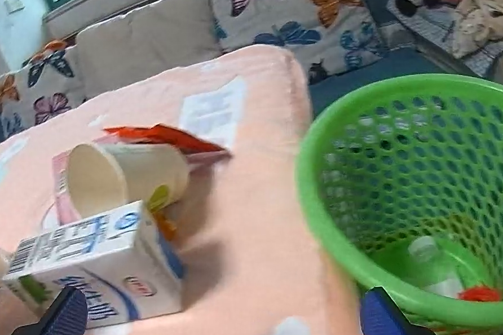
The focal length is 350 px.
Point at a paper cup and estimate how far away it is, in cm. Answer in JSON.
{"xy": [106, 176], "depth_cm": 24.0}
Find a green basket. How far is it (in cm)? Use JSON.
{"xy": [463, 161], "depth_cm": 32.7}
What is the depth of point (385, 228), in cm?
41.0
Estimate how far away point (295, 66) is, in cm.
49.6
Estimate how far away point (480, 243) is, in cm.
34.8
